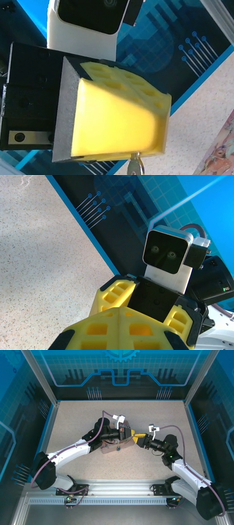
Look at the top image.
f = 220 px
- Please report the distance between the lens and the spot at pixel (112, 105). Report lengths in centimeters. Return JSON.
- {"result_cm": 8.8}
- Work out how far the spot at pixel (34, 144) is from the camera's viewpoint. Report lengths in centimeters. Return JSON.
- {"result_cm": 14.8}
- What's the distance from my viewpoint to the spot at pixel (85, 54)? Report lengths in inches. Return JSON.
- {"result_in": 6.3}
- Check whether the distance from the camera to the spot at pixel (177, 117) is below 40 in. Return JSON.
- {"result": true}
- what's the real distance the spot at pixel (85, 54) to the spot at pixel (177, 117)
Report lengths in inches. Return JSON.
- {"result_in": 23.5}
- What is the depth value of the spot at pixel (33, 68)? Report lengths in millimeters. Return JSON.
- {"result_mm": 137}
